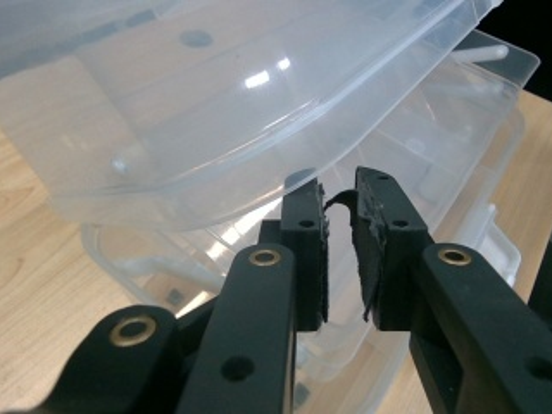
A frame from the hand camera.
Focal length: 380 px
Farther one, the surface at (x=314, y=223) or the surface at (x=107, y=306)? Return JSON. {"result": "surface at (x=107, y=306)"}
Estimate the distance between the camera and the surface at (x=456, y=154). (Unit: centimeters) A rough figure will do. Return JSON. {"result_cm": 41}
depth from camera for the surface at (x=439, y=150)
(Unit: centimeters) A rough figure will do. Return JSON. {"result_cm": 41}
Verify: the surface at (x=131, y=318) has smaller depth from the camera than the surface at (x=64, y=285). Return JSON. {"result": true}
